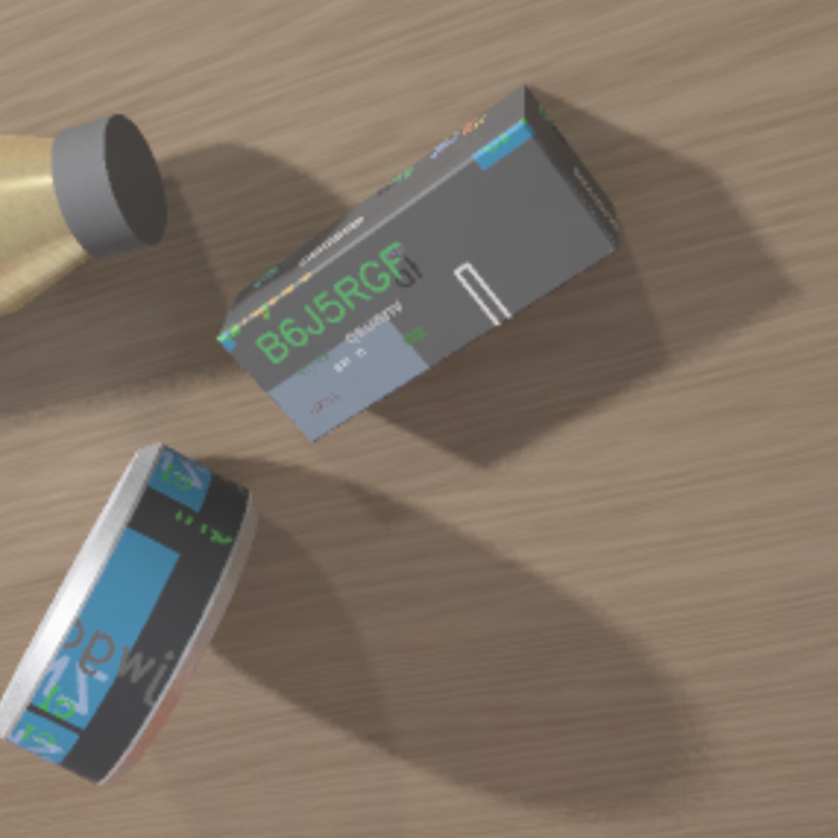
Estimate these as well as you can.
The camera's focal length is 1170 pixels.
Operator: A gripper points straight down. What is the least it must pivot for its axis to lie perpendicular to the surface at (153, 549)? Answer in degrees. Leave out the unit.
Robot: 65
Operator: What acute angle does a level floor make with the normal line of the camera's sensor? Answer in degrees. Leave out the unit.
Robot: 58
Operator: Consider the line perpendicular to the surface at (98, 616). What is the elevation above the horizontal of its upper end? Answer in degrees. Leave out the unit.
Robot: 52
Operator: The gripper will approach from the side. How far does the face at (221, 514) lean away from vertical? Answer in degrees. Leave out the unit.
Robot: 2
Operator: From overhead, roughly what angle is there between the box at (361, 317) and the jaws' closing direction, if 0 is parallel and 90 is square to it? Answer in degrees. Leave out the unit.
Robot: 39
